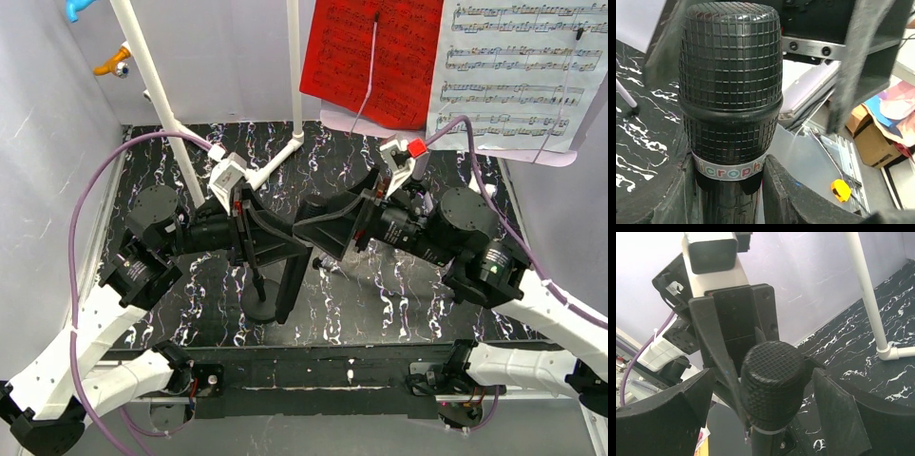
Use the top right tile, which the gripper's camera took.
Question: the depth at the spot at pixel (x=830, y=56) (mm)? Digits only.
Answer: 183

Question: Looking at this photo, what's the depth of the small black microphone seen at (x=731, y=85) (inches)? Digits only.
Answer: 4.1

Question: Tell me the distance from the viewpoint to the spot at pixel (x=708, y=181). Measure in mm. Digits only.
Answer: 127

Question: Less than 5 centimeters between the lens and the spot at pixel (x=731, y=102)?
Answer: no

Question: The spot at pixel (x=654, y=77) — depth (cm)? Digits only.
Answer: 12.1

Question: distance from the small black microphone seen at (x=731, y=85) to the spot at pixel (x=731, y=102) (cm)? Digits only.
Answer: 0.6

